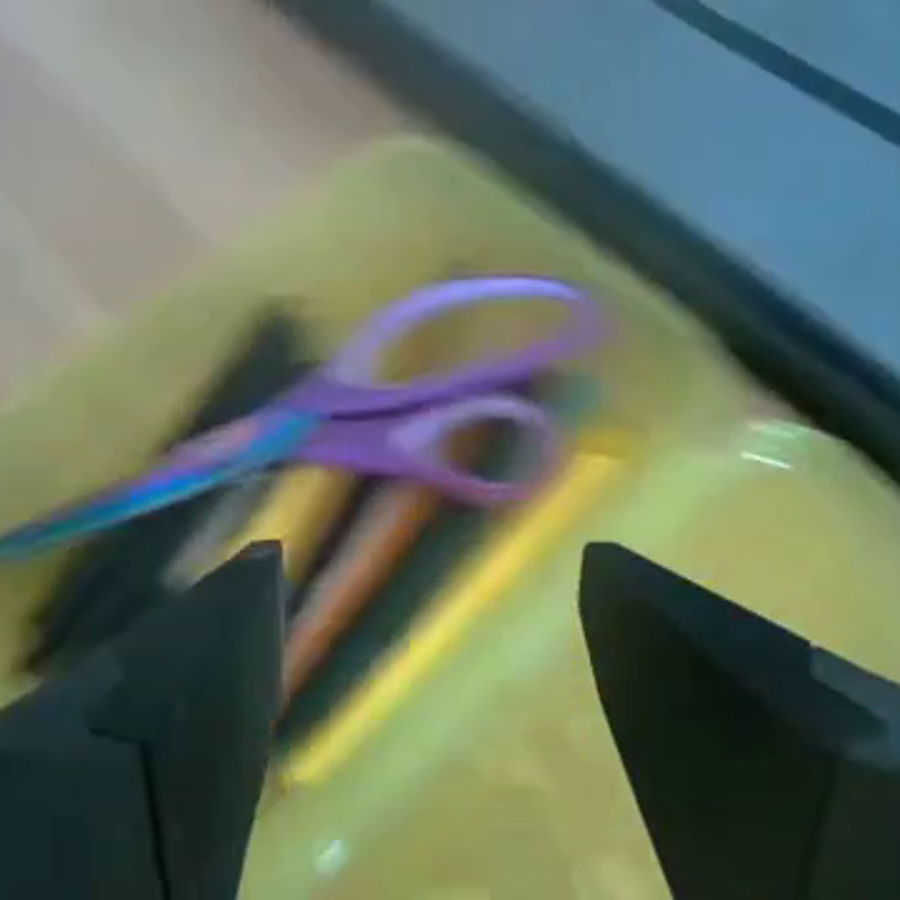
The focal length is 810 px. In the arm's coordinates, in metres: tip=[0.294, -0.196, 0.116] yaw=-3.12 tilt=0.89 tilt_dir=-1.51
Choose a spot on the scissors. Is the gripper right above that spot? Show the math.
Scissors: pixel (361, 423)
Where the gripper would land: (432, 747)
Error right in the image ≈ -0.018 m
Error up in the image ≈ 0.093 m
Image right, in the arm's axes = (cos(yaw), sin(yaw)) = (cos(-3.12), sin(-3.12)) = (-1.000, -0.022)
Image up, in the arm's axes = (-sin(yaw), cos(yaw)) = (0.022, -1.000)
Move = error right × image right + error up × image up = -0.018 × (-1.000, -0.022) + 0.093 × (0.022, -1.000) = (0.020, -0.093) m
New position = tip + move = (0.294, -0.196) + (0.020, -0.093) = (0.314, -0.289) m
Distance to move = √(0.020² + (-0.093)²) = 0.095 m
Lined up (within 0.02 m)? 0.095 ≥ 0.02, so no
